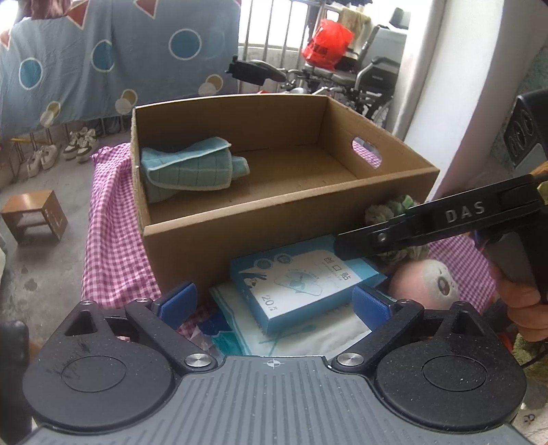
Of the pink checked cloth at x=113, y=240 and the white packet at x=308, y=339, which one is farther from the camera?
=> The pink checked cloth.
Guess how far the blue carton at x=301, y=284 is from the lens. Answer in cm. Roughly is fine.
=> 18 cm.
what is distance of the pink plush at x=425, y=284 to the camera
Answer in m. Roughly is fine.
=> 0.21 m.
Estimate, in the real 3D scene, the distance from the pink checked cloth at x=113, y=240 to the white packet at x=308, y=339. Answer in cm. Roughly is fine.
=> 25 cm.
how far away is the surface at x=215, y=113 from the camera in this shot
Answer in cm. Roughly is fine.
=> 37 cm.
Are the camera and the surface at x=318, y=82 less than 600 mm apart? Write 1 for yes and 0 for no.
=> 0
